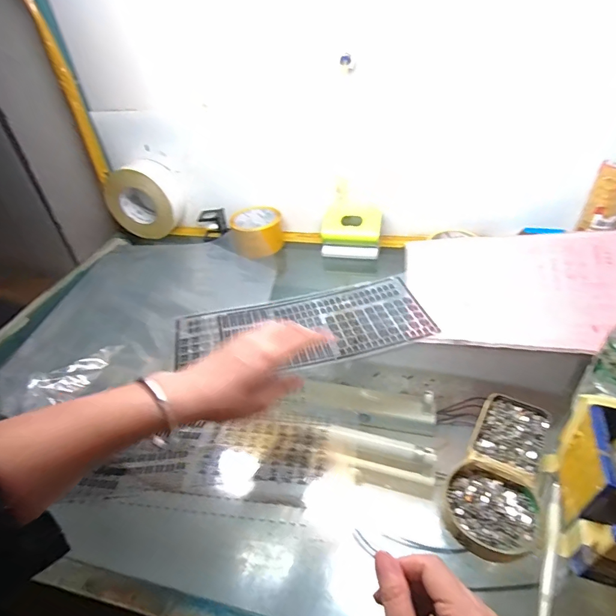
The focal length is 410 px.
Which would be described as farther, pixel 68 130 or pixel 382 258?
pixel 68 130

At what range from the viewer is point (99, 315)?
0.639 meters

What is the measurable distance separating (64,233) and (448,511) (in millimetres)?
1209

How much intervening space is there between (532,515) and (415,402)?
1.086ft

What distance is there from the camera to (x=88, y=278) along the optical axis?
767mm

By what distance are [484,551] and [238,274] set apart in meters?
0.623

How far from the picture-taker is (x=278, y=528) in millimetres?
545

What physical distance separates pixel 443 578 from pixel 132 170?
0.825 metres

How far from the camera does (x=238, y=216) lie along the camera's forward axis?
77.8 cm

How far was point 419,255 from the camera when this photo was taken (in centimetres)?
68.7

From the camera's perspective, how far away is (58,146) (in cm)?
103.3

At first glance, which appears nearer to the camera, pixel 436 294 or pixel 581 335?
pixel 581 335

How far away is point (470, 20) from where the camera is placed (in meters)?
0.712

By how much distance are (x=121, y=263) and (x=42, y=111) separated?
48.6cm

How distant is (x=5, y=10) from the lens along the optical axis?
2.783 feet

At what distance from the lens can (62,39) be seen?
697 millimetres

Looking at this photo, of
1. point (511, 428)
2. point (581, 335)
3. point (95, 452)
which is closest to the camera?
point (95, 452)

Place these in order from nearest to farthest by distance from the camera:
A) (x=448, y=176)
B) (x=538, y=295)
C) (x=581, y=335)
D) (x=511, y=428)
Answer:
(x=511, y=428)
(x=581, y=335)
(x=538, y=295)
(x=448, y=176)

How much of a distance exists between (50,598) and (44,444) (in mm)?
332

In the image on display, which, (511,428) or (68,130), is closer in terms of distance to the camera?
(511,428)

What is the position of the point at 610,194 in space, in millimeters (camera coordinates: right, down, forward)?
(435, -162, 610)

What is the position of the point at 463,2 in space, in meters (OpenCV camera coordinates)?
(0.254, -0.496, 0.702)

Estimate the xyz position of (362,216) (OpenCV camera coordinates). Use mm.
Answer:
(94, -157, 723)
